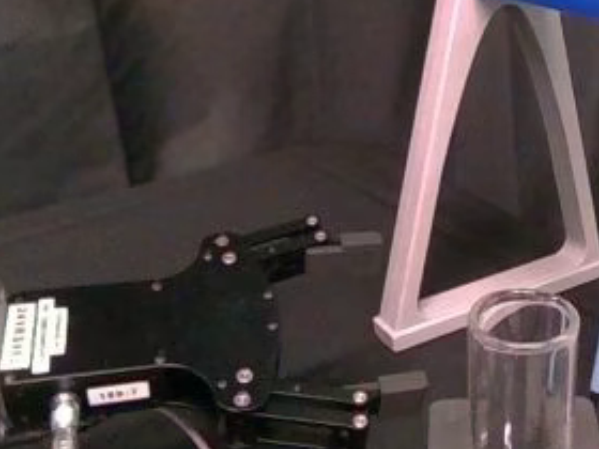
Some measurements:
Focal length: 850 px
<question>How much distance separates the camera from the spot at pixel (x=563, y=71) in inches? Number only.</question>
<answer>18.6</answer>
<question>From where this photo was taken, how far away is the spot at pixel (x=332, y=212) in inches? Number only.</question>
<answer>26.6</answer>
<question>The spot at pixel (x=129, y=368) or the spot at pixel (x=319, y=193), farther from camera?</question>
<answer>spot at pixel (x=319, y=193)</answer>
